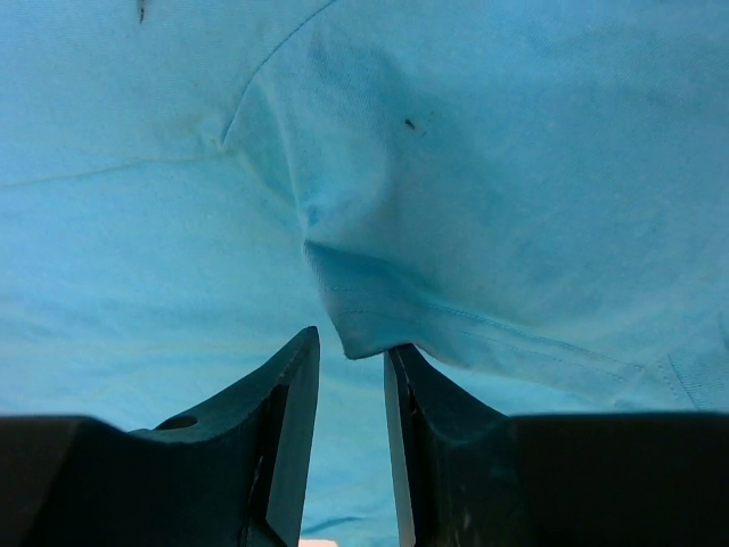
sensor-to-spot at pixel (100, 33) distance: 5.3 inches.
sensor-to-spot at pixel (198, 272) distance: 7.2 inches.
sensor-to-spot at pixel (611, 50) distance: 4.3 inches.
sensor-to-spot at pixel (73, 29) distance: 5.4 inches.
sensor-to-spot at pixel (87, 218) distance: 7.1 inches.
